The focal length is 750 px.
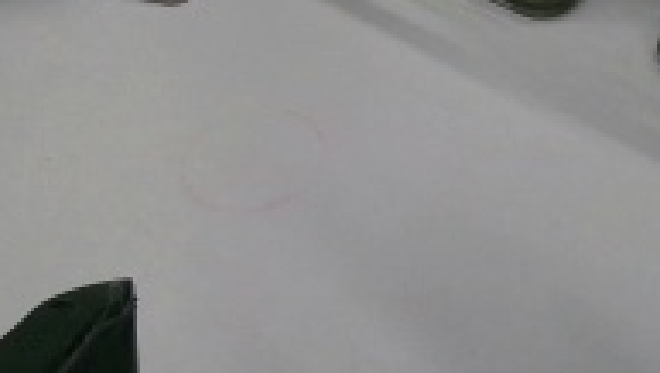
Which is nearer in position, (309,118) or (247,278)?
(247,278)

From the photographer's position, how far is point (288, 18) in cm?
24.4

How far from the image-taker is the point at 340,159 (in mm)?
197

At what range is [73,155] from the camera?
21.4 centimetres

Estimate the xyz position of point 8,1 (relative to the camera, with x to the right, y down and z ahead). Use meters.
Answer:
(-0.117, -0.067, 0.278)

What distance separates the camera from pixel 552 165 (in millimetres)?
184

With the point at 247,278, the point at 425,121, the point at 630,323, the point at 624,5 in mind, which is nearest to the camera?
the point at 630,323

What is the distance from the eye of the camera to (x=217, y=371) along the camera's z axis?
158mm

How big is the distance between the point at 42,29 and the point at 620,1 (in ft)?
0.615

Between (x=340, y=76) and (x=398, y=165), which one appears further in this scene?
(x=340, y=76)

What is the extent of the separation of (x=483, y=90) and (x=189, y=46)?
0.311ft

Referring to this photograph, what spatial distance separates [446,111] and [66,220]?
0.345 ft

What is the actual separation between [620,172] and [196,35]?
137 millimetres

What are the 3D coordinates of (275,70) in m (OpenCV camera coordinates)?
(-0.016, -0.034, 0.227)

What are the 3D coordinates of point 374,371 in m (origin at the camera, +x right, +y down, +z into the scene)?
(0.009, 0.039, 0.152)

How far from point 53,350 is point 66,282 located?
0.115 metres

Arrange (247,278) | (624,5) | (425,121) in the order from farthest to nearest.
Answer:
(624,5) > (425,121) > (247,278)

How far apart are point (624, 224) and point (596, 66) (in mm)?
56

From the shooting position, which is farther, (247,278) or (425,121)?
(425,121)

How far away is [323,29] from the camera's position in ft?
0.778

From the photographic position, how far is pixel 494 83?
20.8 centimetres

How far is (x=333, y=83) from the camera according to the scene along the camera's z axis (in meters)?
0.219

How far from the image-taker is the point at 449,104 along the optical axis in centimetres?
20.5
